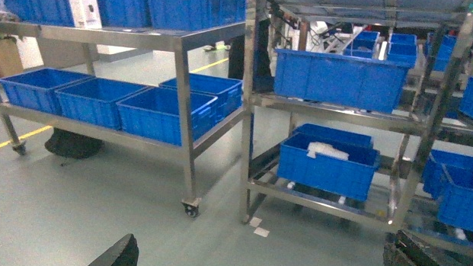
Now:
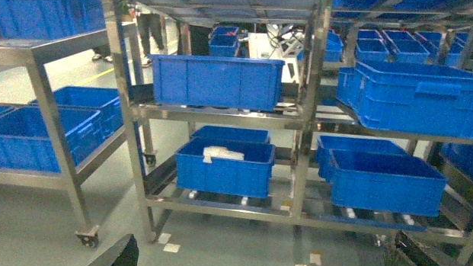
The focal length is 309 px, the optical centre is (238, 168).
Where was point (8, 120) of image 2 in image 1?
[143, 96]
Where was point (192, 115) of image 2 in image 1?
[307, 109]
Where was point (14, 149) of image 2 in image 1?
[147, 121]
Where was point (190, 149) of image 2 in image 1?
[296, 142]
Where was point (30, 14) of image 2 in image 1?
[179, 8]
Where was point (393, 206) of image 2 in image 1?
out of view
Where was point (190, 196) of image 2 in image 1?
[289, 186]
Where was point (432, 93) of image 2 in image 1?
out of view
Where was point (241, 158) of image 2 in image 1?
[345, 158]
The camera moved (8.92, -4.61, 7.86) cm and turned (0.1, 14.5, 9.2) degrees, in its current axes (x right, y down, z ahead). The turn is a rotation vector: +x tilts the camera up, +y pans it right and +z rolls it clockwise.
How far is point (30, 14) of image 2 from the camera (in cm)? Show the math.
Match in image 1: (179, 8)
Lens distortion: small
Corrected for the turn = (179, 8) rotated by (-0.1, -14.5, -9.2) degrees = (64, 12)
Parallax in x = 64 − 30 = 34 px
Pixels from centre = 64 − 238 = -174 px
Depth = (focal length × move right − pixels from centre × move ahead) / parallax = (309 × 8.92 − (-174) × 7.86) / 34 = (2756.28 − (-1367.64)) / 34 = 4123.92 / 34 = 121.3 cm
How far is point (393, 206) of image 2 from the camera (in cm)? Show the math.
Match in image 1: out of view, so can't triangulate
Estimated depth ≈ 126.7 cm
